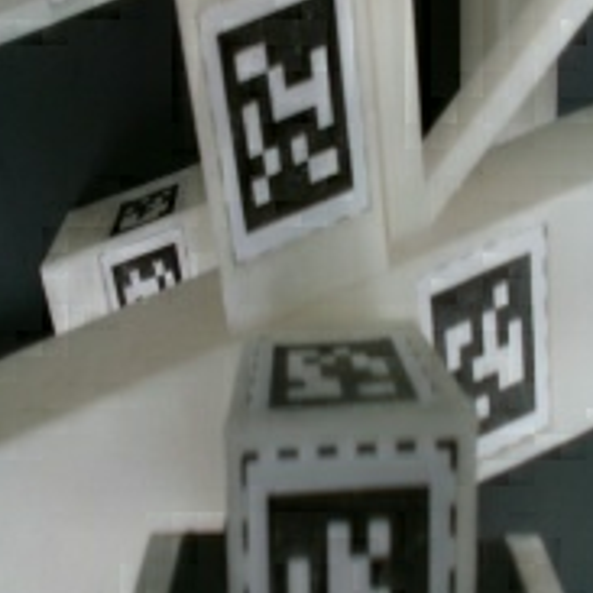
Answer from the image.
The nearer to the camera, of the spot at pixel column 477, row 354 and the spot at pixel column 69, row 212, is the spot at pixel column 477, row 354.
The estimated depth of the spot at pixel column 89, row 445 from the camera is 98 mm.
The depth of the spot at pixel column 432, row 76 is 190 mm.
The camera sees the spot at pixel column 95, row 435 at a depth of 97 mm.
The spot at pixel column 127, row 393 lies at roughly 97 mm from the camera.
